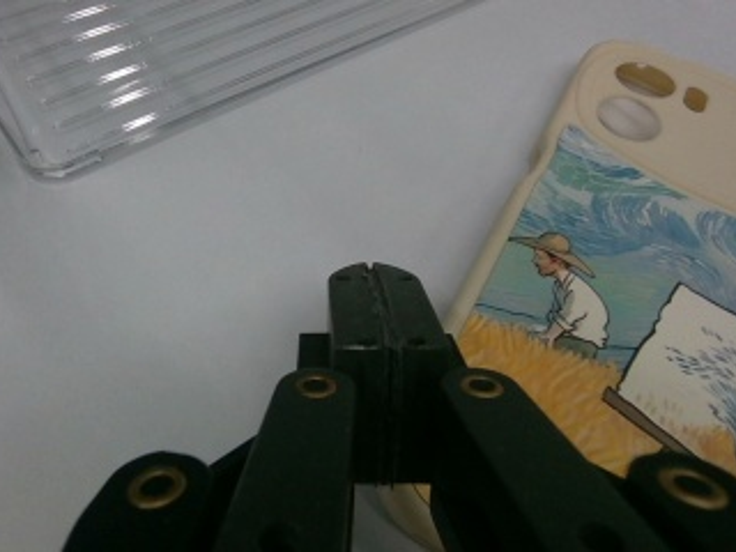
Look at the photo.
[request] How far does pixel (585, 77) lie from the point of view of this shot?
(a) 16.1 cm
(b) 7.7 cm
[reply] (a) 16.1 cm
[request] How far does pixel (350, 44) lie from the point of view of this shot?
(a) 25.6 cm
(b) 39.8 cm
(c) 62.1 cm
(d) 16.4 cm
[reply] (d) 16.4 cm
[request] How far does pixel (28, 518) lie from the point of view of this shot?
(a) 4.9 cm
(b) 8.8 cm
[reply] (b) 8.8 cm
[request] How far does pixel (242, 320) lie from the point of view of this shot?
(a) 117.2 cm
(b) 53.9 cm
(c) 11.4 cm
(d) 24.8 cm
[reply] (c) 11.4 cm
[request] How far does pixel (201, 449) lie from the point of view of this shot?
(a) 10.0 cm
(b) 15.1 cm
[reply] (a) 10.0 cm
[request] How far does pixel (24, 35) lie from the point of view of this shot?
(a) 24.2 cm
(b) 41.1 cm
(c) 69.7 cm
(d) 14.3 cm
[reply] (d) 14.3 cm
